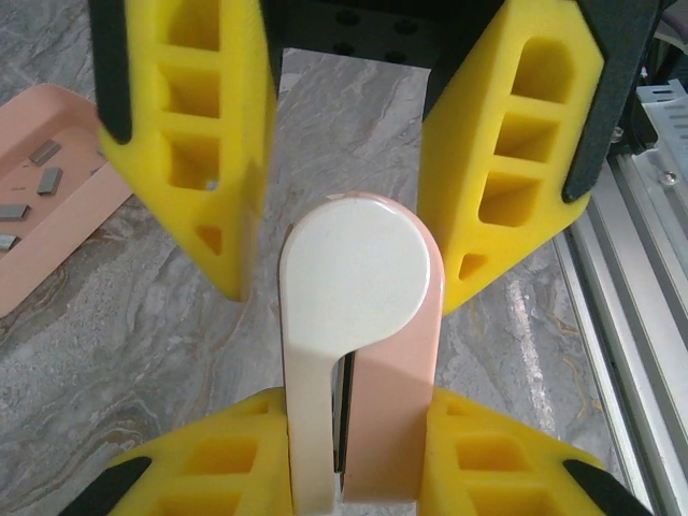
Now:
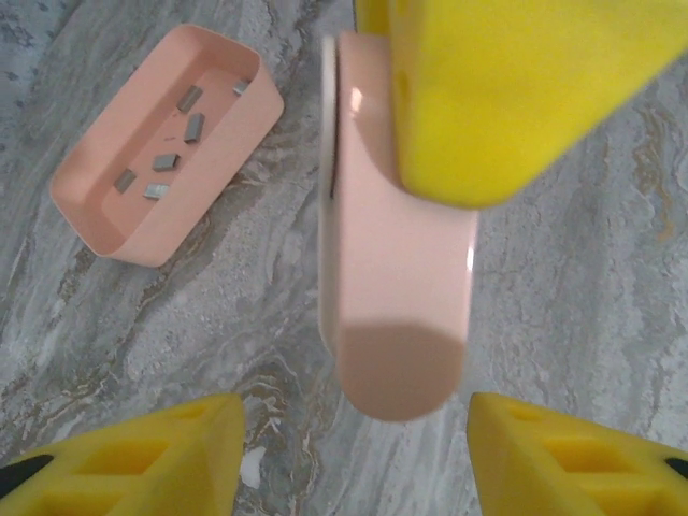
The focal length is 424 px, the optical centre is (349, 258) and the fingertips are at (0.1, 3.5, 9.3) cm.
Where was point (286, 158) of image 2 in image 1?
[151, 217]
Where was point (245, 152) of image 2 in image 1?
[109, 209]
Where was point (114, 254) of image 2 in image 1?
out of view
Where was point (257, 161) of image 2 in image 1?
[121, 218]
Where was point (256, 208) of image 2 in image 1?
[118, 261]
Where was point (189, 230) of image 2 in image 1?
[39, 282]
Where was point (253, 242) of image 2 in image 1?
[113, 293]
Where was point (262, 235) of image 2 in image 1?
[124, 287]
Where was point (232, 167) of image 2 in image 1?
[94, 222]
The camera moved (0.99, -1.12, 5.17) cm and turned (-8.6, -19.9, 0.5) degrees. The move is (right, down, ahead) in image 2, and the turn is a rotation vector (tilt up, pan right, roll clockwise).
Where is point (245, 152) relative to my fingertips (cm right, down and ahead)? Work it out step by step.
In image 1: (109, 209)
Lens distortion: small, but the shift is too small to rely on once the turn is undone
Depth by eye: about 31.6 cm
Right of the camera = (x - centre x) * depth / focal length = (245 - 349) * 31.6 / 424 = -7.8 cm
Down from the camera = (y - centre y) * depth / focal length = (152 - 258) * 31.6 / 424 = -7.9 cm
From the fingertips = (right, down, depth) - fingertips = (-7.8, -7.9, 31.6) - (0.1, 3.5, 9.3) = (-7.9, -11.4, 22.3) cm
Between the fingers? no
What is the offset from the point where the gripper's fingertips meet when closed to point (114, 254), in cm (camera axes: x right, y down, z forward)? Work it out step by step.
In image 1: out of view, so can't triangulate
Depth by eye: about 28.0 cm
Right of the camera: about -15.7 cm
Down from the camera: about -0.3 cm
From the fingertips = (right, down, depth) - fingertips = (-15.7, -0.3, 28.0) - (0.1, 3.5, 9.3) = (-15.8, -3.8, 18.7) cm
Between the fingers? no
